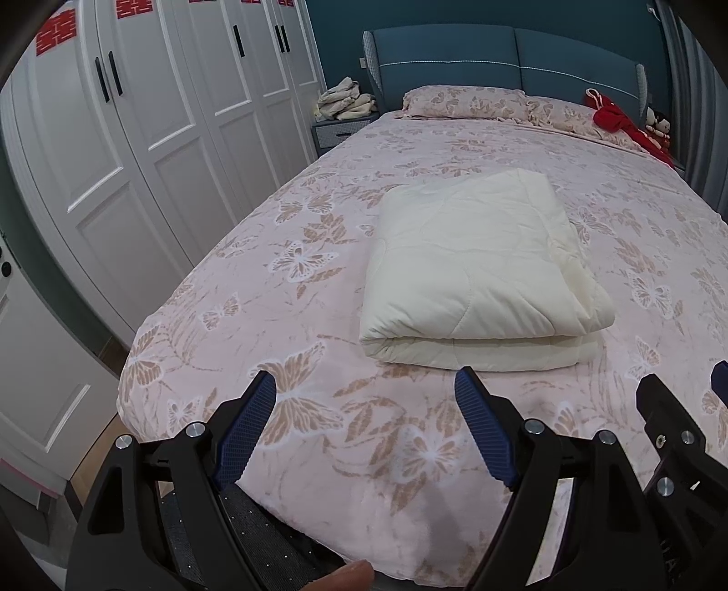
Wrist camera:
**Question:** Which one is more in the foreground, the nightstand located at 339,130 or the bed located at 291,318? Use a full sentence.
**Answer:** For the nightstand located at 339,130 versus the bed located at 291,318, closer to the camera is the bed.

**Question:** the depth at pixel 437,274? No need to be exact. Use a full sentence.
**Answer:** Pixel 437,274 is at a depth of 24 cm.

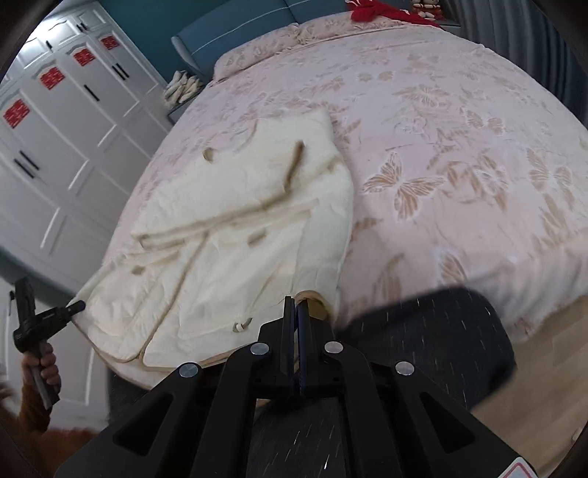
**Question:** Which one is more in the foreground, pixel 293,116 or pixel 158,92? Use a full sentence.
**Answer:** For pixel 293,116 versus pixel 158,92, closer to the camera is pixel 293,116.

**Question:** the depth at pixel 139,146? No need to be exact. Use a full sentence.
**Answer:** Pixel 139,146 is at a depth of 138 cm.

